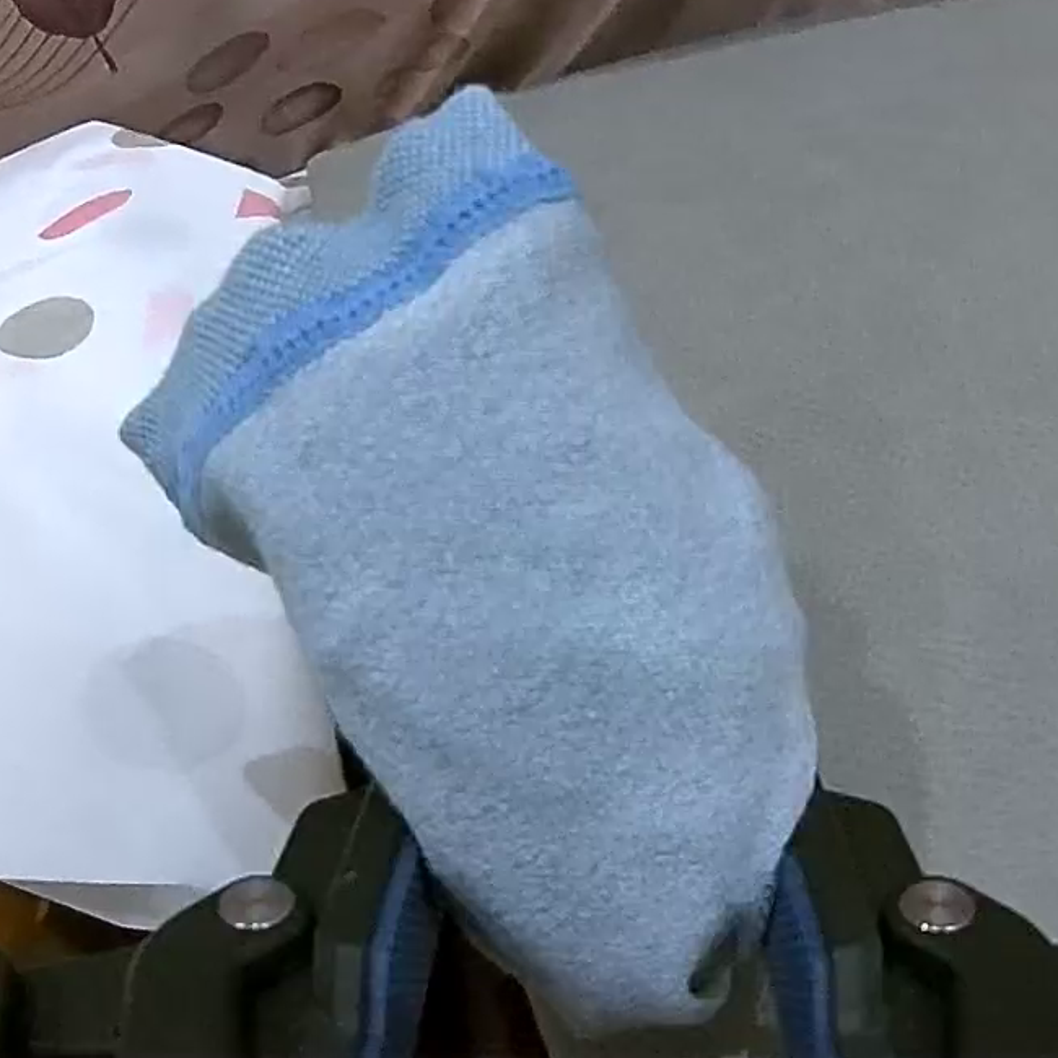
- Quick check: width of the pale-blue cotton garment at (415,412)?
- Maybe 4 centimeters.
